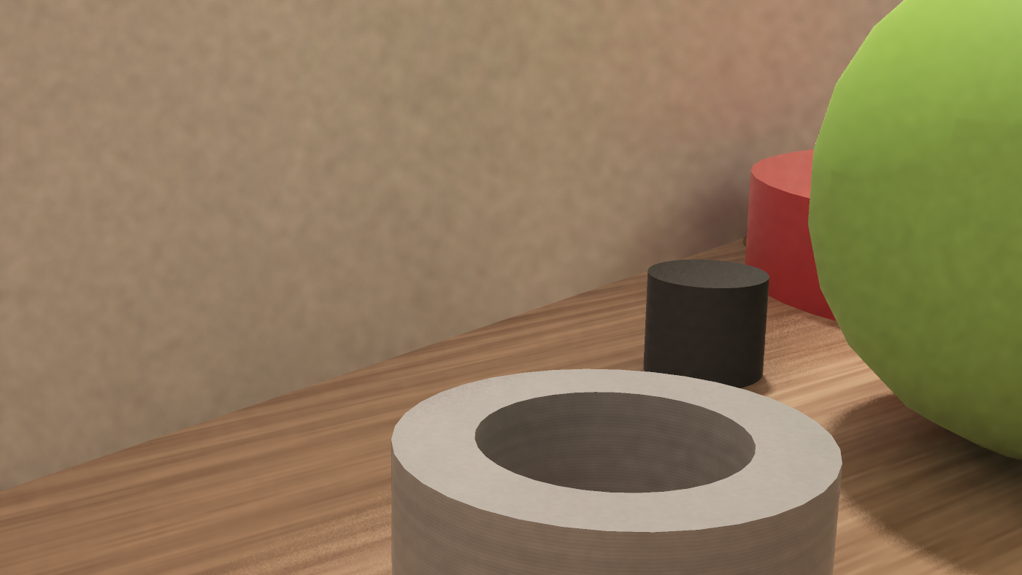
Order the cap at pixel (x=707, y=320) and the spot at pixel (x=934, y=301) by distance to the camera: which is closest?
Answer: spot at pixel (x=934, y=301)
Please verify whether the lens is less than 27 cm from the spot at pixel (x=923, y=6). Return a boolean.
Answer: true
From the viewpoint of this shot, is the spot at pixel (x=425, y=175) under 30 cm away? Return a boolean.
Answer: true
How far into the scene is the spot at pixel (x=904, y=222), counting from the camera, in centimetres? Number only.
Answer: 17.4
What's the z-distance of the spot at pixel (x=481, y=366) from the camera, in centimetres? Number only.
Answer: 23.9
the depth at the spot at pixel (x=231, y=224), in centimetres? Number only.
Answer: 20.6
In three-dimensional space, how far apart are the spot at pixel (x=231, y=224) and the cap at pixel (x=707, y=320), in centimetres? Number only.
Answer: 8.1
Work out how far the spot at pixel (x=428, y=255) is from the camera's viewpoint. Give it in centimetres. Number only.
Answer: 24.6
